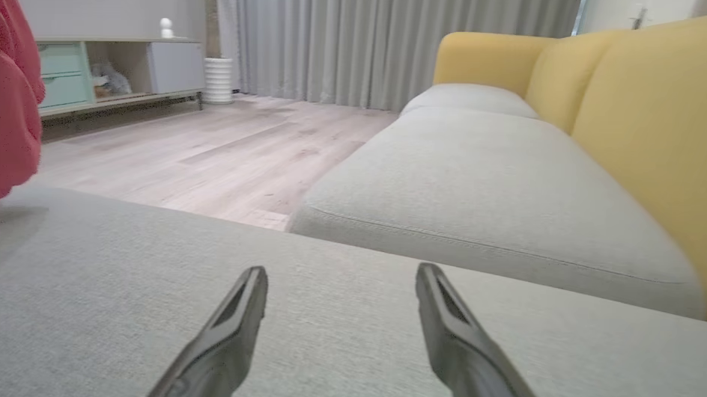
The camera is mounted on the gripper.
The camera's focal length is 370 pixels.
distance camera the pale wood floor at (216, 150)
1.96 m.
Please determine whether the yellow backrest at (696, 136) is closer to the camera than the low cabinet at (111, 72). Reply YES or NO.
YES.
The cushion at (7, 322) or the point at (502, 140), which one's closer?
The cushion at (7, 322).
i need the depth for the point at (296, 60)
3.70 m.
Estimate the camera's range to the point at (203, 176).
1.60 m.
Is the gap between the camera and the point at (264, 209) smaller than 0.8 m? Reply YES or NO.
NO.
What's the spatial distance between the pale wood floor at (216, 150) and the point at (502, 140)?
1.52 m.
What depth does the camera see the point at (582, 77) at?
1.37 m.
